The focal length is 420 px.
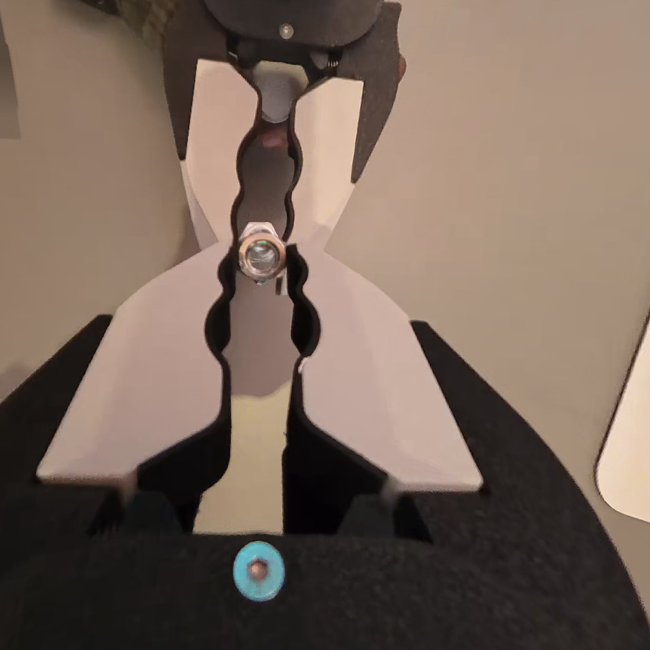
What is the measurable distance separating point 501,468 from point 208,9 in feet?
0.578

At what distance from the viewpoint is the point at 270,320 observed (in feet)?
1.009

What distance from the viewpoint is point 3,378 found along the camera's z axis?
0.281 m

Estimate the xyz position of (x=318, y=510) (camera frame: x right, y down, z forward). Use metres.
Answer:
(-0.011, 0.134, 0.333)

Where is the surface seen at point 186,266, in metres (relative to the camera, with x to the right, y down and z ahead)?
(-0.038, -0.016, 0.107)

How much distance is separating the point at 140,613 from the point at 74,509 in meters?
0.019

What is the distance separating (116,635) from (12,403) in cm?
4.4

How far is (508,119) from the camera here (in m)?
0.314

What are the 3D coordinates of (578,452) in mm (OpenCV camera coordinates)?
(180, 89, 360)

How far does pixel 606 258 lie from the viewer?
34.1 centimetres

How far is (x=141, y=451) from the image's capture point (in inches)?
2.56

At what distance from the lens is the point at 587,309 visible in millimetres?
345

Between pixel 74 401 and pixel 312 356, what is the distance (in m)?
0.044

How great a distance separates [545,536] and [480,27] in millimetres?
346

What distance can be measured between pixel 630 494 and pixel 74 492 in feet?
1.341

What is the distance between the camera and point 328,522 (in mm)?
336

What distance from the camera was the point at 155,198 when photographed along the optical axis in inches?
11.03

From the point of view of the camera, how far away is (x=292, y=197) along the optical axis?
169 mm
